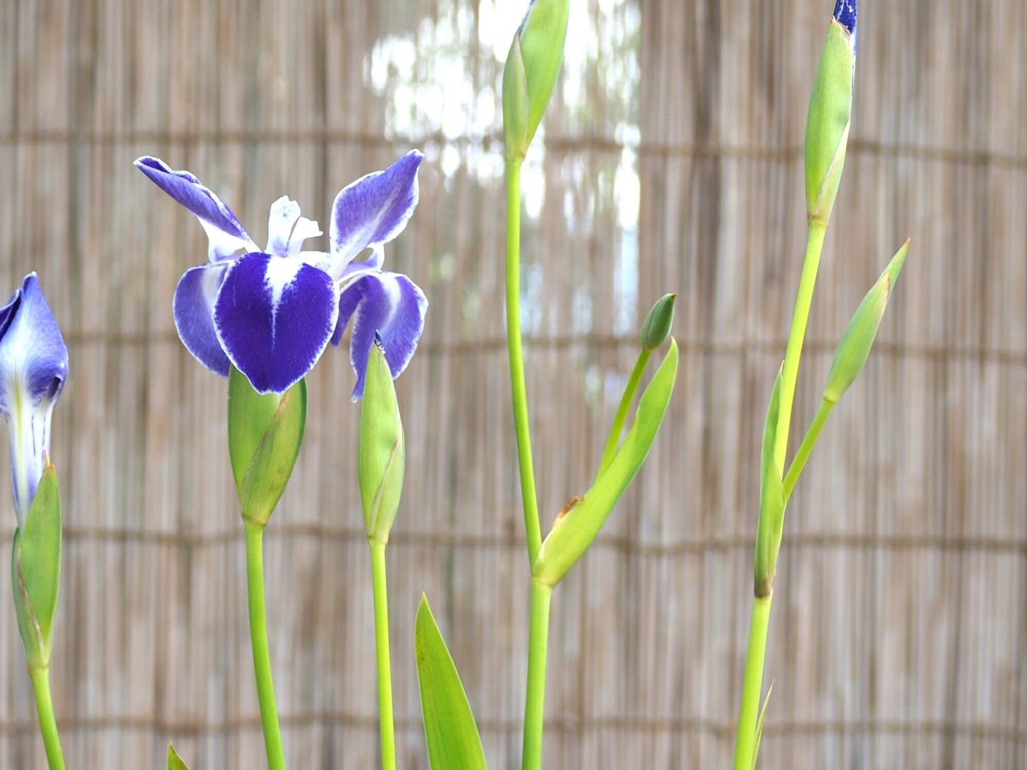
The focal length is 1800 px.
I'd like to know the width of the green bud sheath near (768,500). roughly 0.8 centimetres
How wide is the purple and white petal near (275,318), for grasping purposes? roughly 3.9 centimetres
Could you tell me the width of the purple iris flower near (298,281)? roughly 7.8 centimetres
Measure the straight-line distance from the green leaf near (608,481) to the green stem near (518,351). roughly 5.6 centimetres
Can you tell how far the green stem near (518,351) is from the camera? roughly 60.1 centimetres
